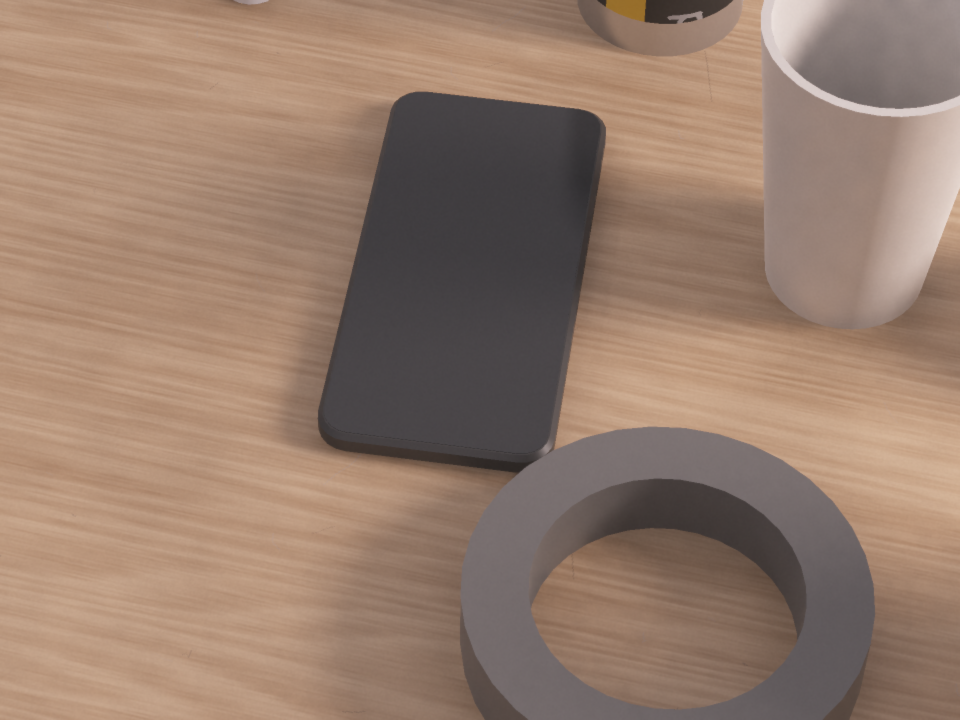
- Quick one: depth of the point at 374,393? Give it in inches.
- 30.8 in.
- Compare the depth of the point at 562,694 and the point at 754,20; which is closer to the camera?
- The point at 562,694.
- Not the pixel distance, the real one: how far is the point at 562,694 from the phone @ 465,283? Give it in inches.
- 6.3 in.
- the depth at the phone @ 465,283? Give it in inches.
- 31.9 in.
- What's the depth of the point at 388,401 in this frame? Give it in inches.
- 30.7 in.
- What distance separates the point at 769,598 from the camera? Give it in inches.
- 29.4 in.
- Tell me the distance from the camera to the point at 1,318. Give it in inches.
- 31.9 in.
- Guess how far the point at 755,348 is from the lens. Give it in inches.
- 31.7 in.
